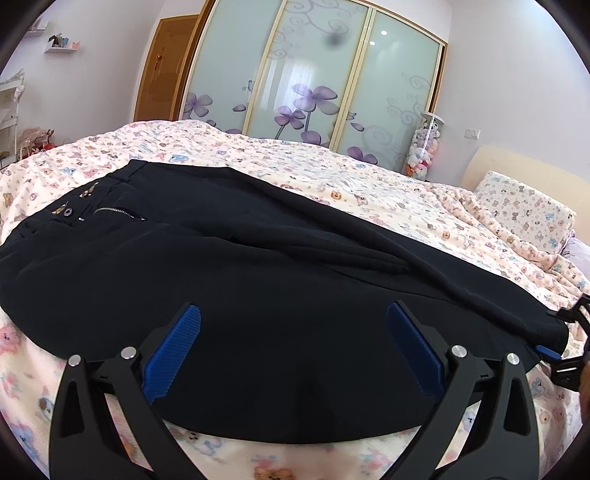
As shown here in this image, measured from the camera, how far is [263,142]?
104.8 centimetres

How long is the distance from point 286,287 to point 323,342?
5.7 cm

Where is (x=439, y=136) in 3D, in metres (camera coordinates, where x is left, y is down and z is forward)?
(-1.364, -0.984, 1.647)

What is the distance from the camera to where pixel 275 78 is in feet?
5.543

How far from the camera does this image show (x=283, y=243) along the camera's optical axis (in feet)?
0.777

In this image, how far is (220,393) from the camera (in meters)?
0.100

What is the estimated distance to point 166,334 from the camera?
0.076 m

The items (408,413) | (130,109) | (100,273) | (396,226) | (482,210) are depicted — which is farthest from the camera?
(130,109)

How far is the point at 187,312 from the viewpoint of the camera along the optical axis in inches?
3.80

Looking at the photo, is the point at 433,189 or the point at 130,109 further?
the point at 130,109

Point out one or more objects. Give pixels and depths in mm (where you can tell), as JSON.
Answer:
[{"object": "pants", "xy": [258, 281], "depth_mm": 187}, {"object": "bed", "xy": [332, 174]}]

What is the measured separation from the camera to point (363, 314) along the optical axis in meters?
0.181

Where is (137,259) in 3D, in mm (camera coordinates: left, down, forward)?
(129, 14, 154)

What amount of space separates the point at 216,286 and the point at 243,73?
2224 millimetres

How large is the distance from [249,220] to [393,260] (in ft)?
0.588

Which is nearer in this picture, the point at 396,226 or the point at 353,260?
the point at 353,260

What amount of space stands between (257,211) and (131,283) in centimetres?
19.8

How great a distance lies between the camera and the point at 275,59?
5.232 ft
